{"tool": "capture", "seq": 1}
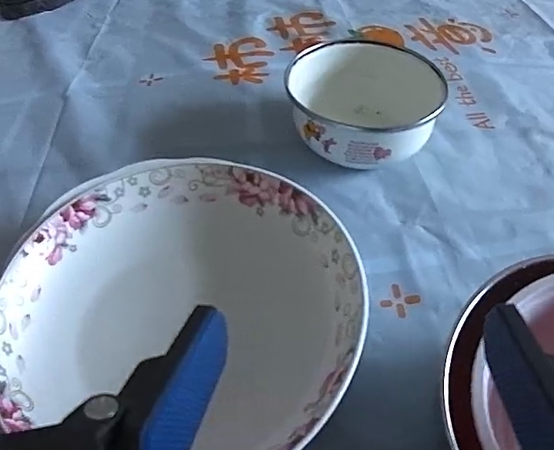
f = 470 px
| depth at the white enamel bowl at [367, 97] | 34 centimetres |
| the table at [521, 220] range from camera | 27 centimetres |
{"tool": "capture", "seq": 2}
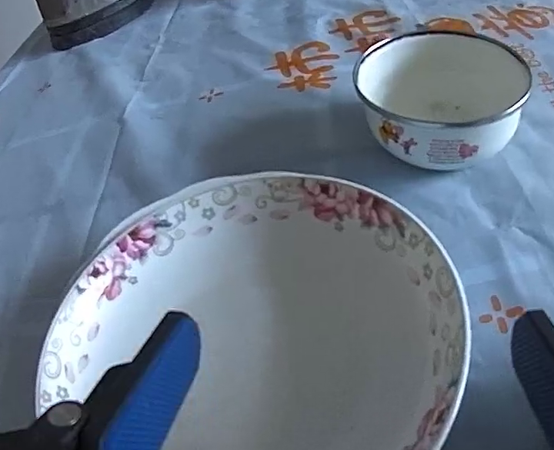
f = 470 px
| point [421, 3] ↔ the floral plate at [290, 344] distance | 37 centimetres |
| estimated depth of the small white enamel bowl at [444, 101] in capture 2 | 30 centimetres |
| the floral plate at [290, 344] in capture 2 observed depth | 21 centimetres |
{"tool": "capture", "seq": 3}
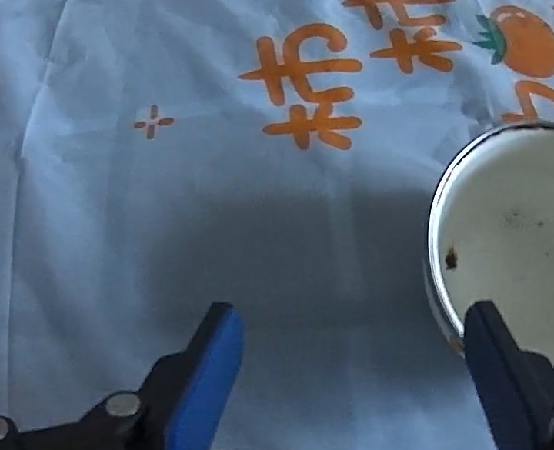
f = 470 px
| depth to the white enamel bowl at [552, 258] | 19 centimetres |
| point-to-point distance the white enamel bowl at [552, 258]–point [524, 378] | 14 centimetres |
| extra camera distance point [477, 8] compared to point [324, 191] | 3 centimetres |
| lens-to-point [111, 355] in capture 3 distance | 19 centimetres |
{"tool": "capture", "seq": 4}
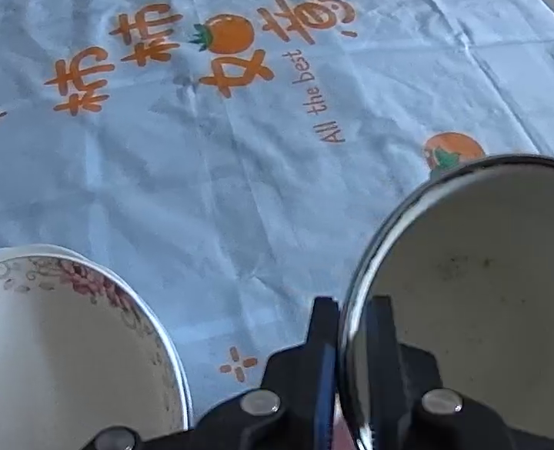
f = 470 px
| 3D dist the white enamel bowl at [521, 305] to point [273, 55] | 31 centimetres |
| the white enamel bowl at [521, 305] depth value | 14 centimetres |
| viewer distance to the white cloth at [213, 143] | 33 centimetres |
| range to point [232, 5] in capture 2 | 50 centimetres |
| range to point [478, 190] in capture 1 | 29 centimetres |
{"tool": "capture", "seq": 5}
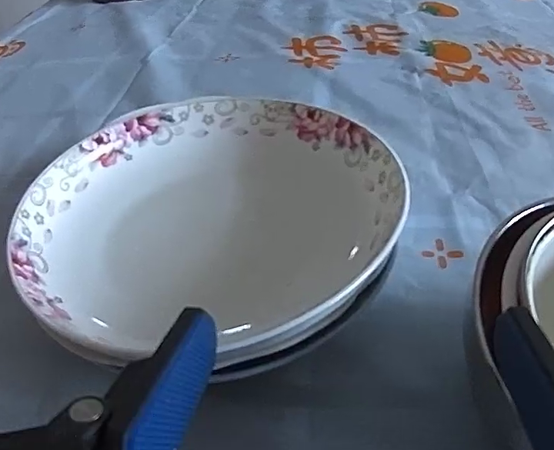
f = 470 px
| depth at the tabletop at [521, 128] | 32 centimetres |
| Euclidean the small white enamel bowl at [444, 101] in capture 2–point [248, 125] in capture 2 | 14 centimetres |
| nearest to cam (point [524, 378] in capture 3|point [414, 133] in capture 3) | Point [524, 378] in capture 3 |
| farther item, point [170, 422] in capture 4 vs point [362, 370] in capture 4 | Point [170, 422] in capture 4 |
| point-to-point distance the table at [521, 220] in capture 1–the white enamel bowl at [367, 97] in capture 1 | 15 centimetres |
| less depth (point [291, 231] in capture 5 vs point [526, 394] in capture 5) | Point [526, 394] in capture 5 |
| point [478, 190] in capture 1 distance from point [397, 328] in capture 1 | 12 centimetres |
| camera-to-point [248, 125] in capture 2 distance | 34 centimetres |
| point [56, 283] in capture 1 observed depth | 23 centimetres |
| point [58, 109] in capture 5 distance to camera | 36 centimetres |
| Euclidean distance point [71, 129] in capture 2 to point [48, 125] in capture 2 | 4 centimetres |
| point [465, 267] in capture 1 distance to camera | 25 centimetres |
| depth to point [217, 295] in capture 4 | 28 centimetres |
